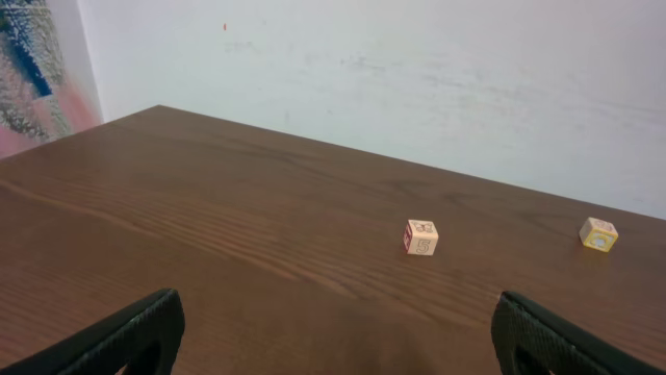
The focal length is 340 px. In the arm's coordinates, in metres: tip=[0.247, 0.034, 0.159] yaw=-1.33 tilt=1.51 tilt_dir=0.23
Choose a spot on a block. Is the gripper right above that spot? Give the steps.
Block: pixel (419, 239)
Where the gripper would land: below the picture
Gap right in the picture ≈ 0.116 m
Gap up in the picture ≈ 0.235 m
Picture right, in the arm's axes = (cos(yaw), sin(yaw)) = (cos(-1.33), sin(-1.33)) = (0.238, -0.971)
Picture up, in the arm's axes = (-sin(yaw), cos(yaw)) = (0.971, 0.238)
Move = gap right × picture right + gap up × picture up = 0.116 × (0.238, -0.971) + 0.235 × (0.971, 0.238) = (0.256, -0.057) m
Goal = tip + move = (0.247, 0.034) + (0.256, -0.057) = (0.503, -0.023) m
Length of the move = √(0.256² + (-0.057)²) = 0.262 m
Lined up (within 0.02 m)? 0.262 ≥ 0.02, so no
